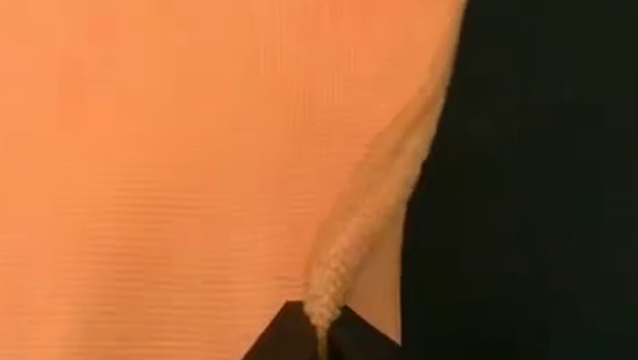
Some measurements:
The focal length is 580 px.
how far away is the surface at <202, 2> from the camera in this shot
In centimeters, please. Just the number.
15.2
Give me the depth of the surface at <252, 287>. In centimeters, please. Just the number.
13.4
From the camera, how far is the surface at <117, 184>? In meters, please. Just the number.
0.139
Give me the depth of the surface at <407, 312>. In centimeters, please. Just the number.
14.2
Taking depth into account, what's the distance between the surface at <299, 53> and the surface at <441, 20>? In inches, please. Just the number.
1.5
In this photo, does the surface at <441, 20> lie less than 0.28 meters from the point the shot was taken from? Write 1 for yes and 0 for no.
1
